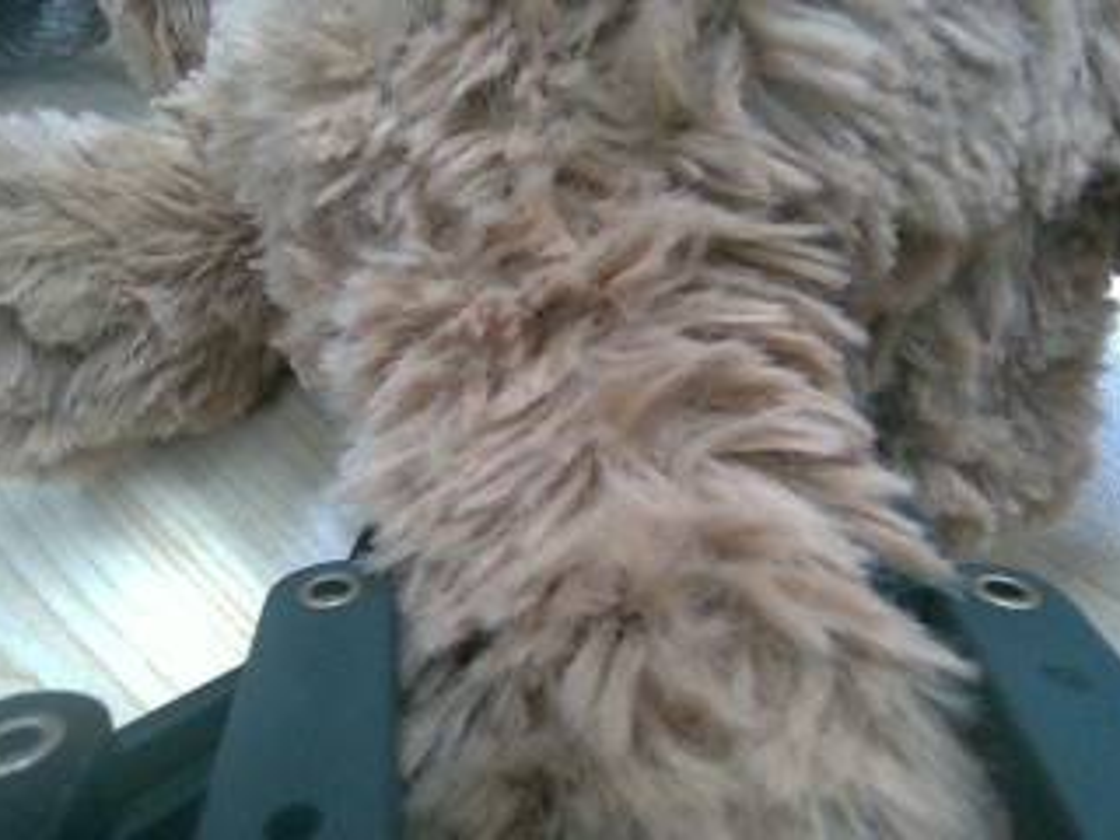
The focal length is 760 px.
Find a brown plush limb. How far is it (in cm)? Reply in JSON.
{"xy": [43, 313], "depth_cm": 11.7}
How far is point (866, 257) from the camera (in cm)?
8.0
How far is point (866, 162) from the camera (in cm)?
7.6
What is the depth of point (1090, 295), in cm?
9.7
